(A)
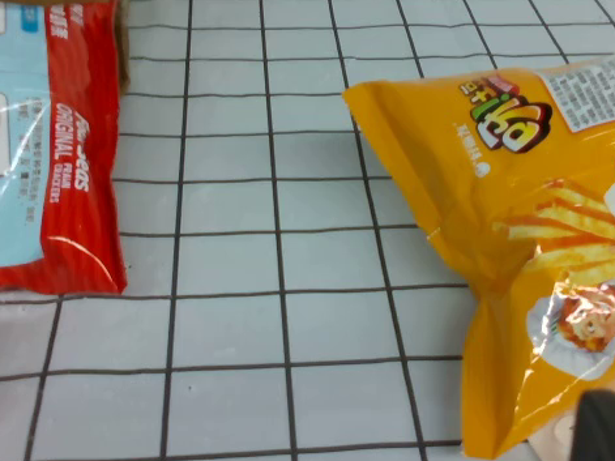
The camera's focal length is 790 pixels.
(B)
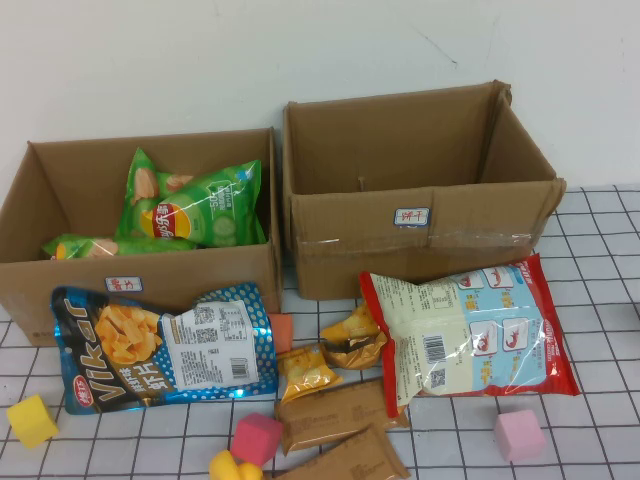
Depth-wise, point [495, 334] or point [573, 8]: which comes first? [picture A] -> The nearer one is point [495, 334].
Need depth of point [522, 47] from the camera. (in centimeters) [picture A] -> Its depth is about 53.7 cm.
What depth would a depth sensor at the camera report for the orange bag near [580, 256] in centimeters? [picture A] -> Close to 29.5 cm.
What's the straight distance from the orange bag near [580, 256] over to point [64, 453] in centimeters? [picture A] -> Around 20.6 cm, point to point.
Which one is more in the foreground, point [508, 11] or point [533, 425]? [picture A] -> I'd say point [533, 425].
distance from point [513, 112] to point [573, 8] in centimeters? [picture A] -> Around 30.3 cm, point to point.
